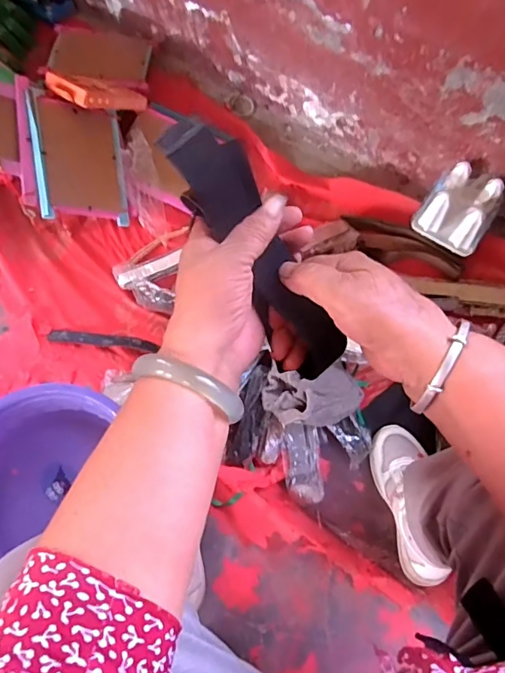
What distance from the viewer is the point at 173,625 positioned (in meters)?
0.26

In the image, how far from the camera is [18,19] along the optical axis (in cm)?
119.1

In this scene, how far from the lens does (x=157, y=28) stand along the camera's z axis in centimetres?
111.5

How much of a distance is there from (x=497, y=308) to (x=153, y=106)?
0.78 m

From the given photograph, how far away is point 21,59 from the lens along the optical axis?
3.743 feet

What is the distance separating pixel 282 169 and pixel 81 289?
457mm

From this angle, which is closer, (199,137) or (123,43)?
(199,137)

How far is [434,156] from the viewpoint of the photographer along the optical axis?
0.93 meters

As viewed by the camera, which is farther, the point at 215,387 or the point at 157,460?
the point at 215,387

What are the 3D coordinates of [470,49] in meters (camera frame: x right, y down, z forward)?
(0.319, -0.416, 0.740)

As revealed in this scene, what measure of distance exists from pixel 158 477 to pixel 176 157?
0.20m

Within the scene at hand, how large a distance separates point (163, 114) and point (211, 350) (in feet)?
2.80

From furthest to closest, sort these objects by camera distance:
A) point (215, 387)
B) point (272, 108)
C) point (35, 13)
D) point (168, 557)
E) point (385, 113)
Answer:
point (35, 13), point (272, 108), point (385, 113), point (215, 387), point (168, 557)

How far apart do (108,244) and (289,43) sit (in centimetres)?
49.1

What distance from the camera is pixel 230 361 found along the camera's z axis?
0.31 metres

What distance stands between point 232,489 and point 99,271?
48.1 cm

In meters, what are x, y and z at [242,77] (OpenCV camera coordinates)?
(-0.019, -0.532, 1.059)

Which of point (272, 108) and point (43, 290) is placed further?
point (272, 108)

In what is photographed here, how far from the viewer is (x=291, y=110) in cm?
105.5

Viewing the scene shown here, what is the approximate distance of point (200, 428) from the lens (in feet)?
0.94

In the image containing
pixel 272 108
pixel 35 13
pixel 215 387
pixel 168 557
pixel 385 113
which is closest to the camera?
pixel 168 557

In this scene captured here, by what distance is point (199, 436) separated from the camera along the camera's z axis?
0.932 feet

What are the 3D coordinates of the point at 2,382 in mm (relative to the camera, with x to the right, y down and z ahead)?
(-432, 83, 852)
